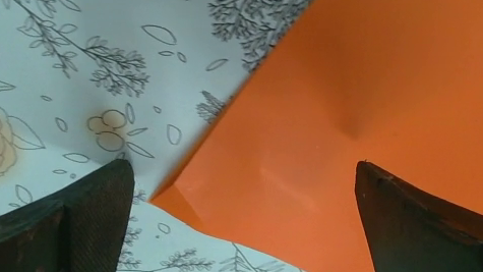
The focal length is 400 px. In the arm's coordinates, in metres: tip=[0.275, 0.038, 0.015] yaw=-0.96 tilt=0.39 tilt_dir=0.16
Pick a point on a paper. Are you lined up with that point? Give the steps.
Paper: pixel (406, 46)
Where the gripper would land: (238, 155)
Error right in the image: about 0.060 m
Error up in the image: about 0.042 m
Image right, in the arm's axes = (cos(yaw), sin(yaw)) = (cos(-0.96), sin(-0.96)) = (0.574, -0.819)
Image up, in the arm's axes = (-sin(yaw), cos(yaw)) = (0.819, 0.574)
Move = error right * image right + error up * image up = 0.060 * (0.574, -0.819) + 0.042 * (0.819, 0.574) = (0.069, -0.025) m
New position = tip + move = (0.275, 0.038) + (0.069, -0.025) = (0.344, 0.013) m
Distance to move = sqrt(0.069^2 + (-0.025)^2) = 0.073 m
Lined up (within 0.02 m)? 0.073 >= 0.02, so no
